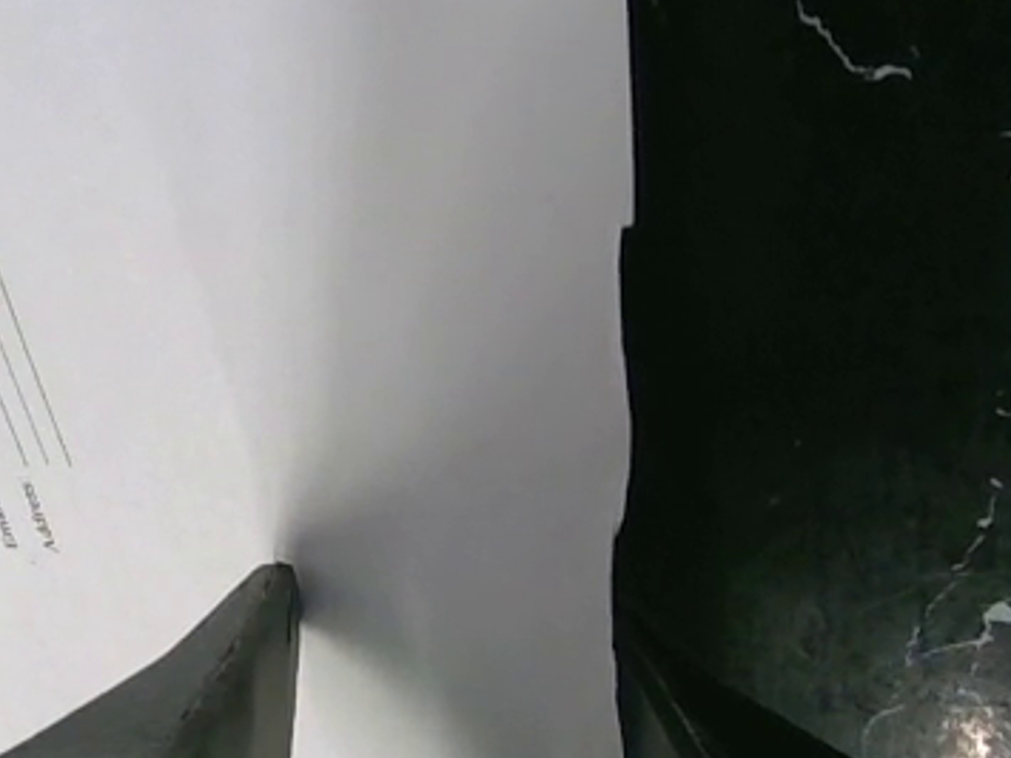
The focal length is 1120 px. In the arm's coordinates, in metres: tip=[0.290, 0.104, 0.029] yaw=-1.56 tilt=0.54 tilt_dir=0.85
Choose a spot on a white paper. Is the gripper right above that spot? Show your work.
White paper: pixel (143, 141)
Where the gripper would land: (479, 564)
Offset right in the image ≈ -0.046 m
Offset up in the image ≈ 0.057 m
Image right, in the arm's axes = (cos(yaw), sin(yaw)) = (cos(-1.56), sin(-1.56)) = (0.011, -1.000)
Image up, in the arm's axes = (-sin(yaw), cos(yaw)) = (1.000, 0.011)
Move = offset right · image right + offset up · image up = -0.046 · (0.011, -1.000) + 0.057 · (1.000, 0.011) = (0.056, 0.047) m
Goal = tip + move = (0.290, 0.104) + (0.056, 0.047) = (0.346, 0.151) m
Distance to move = √(0.056² + 0.047²) = 0.073 m
Lined up (within 0.02 m)? 0.073 ≥ 0.02, so no
